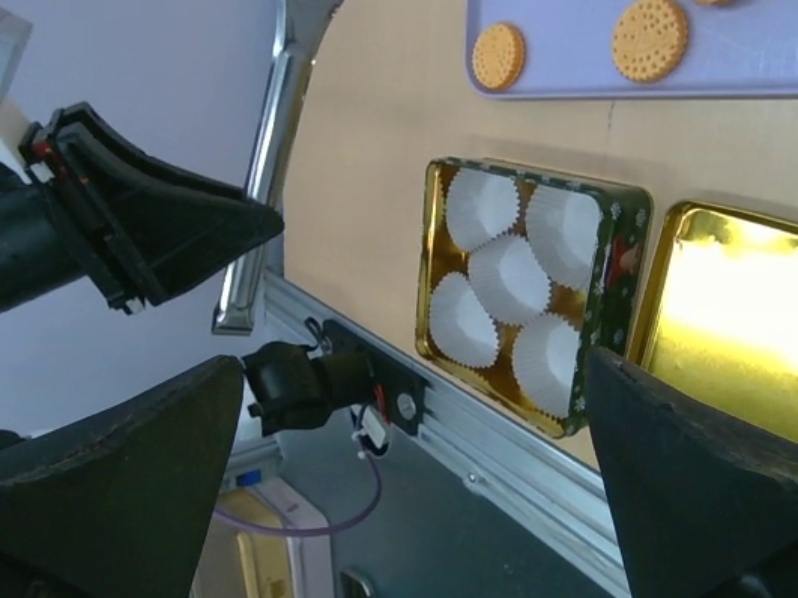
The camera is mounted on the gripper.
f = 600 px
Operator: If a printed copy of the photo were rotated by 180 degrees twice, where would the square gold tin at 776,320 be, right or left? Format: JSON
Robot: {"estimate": "right"}
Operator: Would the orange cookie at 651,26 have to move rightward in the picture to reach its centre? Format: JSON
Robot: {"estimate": "no"}
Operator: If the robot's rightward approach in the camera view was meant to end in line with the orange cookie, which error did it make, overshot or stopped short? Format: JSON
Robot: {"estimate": "stopped short"}
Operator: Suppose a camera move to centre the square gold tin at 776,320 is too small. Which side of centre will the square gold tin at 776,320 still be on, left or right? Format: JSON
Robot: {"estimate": "right"}
